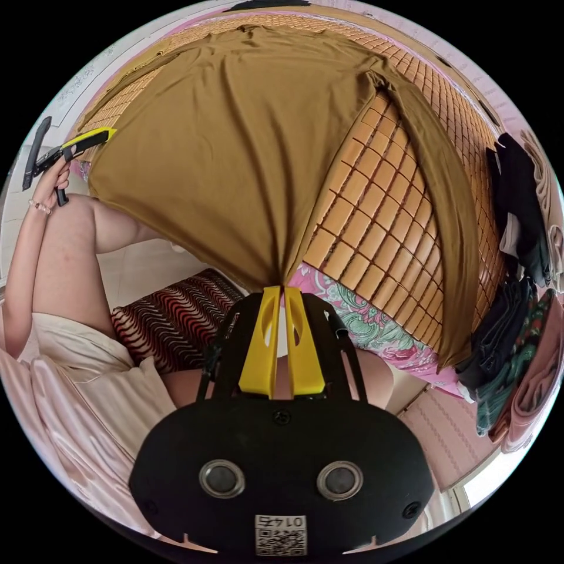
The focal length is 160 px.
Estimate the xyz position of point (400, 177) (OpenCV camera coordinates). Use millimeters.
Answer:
(135, -127, 135)

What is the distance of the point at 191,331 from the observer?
0.316 m

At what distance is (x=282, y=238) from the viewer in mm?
150

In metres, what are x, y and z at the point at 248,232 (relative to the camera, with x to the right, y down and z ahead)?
(-0.033, -0.054, 0.152)

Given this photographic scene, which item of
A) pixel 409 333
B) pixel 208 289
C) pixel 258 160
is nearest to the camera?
pixel 258 160

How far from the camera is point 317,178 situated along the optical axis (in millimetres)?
137

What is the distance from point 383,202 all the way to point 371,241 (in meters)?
0.046

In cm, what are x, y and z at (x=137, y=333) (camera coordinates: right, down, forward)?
(-25.7, 7.9, 21.7)

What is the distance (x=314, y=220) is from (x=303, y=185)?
3.5 cm

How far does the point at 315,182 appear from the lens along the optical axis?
0.138 metres

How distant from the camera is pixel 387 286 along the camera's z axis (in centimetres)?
16.4

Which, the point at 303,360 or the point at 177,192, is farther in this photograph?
the point at 177,192

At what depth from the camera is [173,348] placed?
0.254 m

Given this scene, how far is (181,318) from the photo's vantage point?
32.0 cm

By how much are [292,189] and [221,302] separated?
405 millimetres

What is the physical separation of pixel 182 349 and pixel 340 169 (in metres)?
0.370

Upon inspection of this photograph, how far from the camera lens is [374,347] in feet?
0.657

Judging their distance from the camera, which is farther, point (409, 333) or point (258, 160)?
point (409, 333)

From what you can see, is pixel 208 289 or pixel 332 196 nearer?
pixel 332 196

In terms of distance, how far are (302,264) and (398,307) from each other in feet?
0.421

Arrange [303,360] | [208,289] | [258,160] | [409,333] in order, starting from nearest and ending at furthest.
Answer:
1. [303,360]
2. [258,160]
3. [409,333]
4. [208,289]

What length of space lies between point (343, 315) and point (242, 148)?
8.38 inches

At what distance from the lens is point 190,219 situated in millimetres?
150
